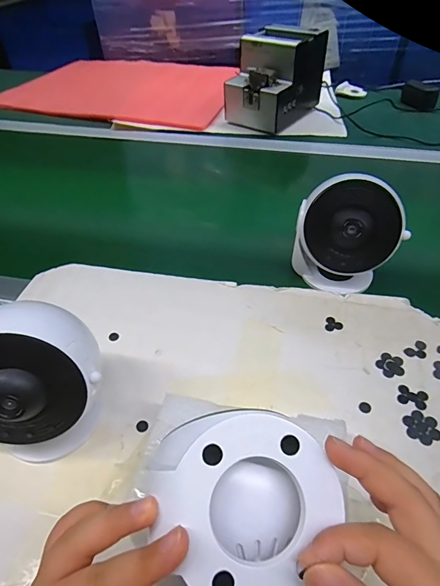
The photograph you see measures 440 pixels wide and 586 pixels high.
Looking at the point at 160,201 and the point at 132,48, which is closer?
the point at 132,48

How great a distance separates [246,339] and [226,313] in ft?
0.139

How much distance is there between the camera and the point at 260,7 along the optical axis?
3.157 ft

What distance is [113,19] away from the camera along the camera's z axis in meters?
1.033

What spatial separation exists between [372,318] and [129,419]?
0.883 feet

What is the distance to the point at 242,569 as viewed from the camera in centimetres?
17.3

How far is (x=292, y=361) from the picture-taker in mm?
373

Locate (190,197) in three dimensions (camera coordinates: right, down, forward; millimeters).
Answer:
(-109, -348, 1379)

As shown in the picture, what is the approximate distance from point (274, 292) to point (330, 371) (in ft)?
0.369

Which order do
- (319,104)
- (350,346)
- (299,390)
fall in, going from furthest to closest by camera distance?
1. (319,104)
2. (350,346)
3. (299,390)

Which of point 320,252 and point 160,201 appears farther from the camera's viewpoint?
point 160,201

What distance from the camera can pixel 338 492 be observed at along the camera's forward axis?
0.190m

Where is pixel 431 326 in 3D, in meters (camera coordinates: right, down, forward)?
(0.224, 0.036, 0.398)

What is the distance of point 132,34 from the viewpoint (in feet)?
3.445

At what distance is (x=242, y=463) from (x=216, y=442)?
0.088ft

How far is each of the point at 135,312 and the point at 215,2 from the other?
0.939 m

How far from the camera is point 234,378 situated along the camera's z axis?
359 mm

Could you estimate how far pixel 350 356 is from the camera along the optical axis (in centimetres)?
37.7

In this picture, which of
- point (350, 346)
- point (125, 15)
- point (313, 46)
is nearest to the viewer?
point (350, 346)

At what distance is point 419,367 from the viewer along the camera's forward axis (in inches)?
14.41

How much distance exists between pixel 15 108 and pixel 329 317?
88.8cm

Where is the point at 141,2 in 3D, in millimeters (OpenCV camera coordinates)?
(-208, -771, 998)

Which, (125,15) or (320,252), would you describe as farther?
(125,15)
